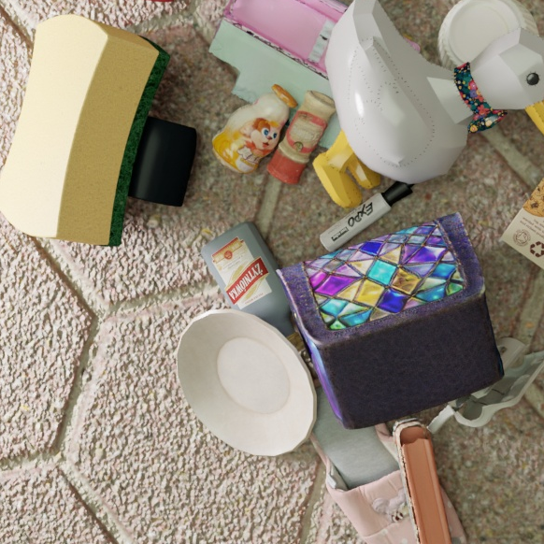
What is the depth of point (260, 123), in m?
0.961
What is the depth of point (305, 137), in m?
0.961
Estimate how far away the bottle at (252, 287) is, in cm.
100.1
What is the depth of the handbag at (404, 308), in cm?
89.2
